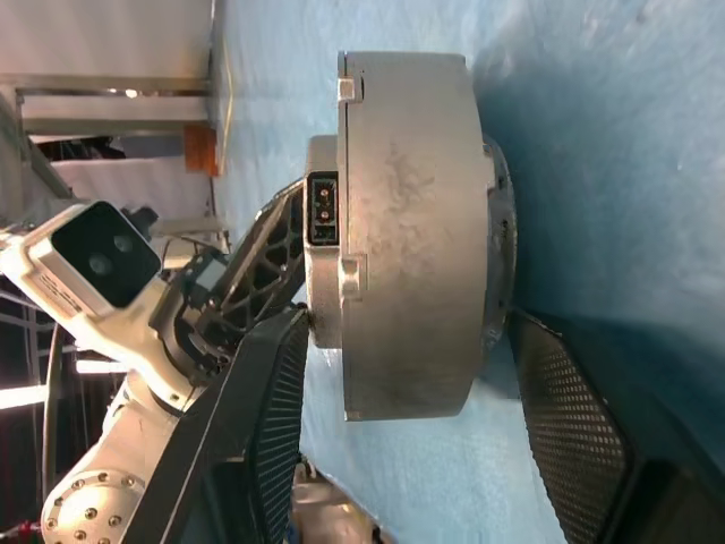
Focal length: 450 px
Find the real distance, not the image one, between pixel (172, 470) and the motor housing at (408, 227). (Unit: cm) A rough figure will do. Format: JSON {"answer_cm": 5}
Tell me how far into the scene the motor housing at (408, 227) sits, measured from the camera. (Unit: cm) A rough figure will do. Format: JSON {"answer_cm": 8}
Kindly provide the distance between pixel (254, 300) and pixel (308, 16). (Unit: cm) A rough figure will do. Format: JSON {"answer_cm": 19}
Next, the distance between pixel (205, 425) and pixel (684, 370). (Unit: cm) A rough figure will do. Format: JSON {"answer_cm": 8}
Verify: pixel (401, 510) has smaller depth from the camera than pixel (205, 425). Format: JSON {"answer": false}
